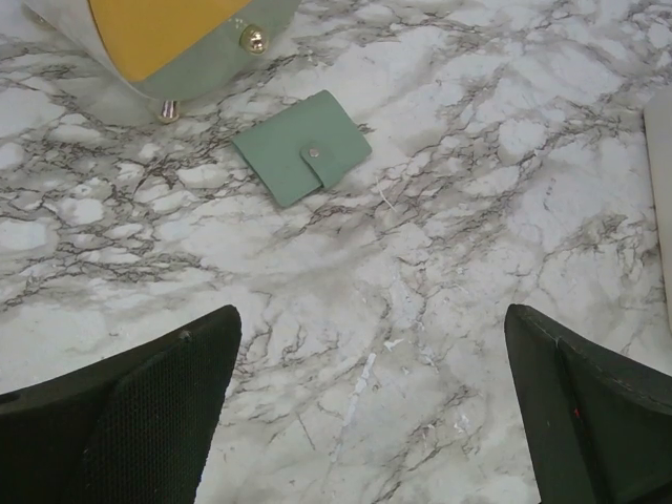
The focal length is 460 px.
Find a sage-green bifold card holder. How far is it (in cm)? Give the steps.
Pixel: (306, 146)
Edge pixels: (280, 112), (329, 186)
Apparent size = √((329 - 280)² + (186 - 112)²) = 89 px
Real size ≈ 8.3 cm
Depth = focal length × real size / apparent size = 460 × 8.3 / 89 = 42.9 cm
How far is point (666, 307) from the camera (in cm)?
50.1
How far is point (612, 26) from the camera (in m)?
0.615
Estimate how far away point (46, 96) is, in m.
0.365
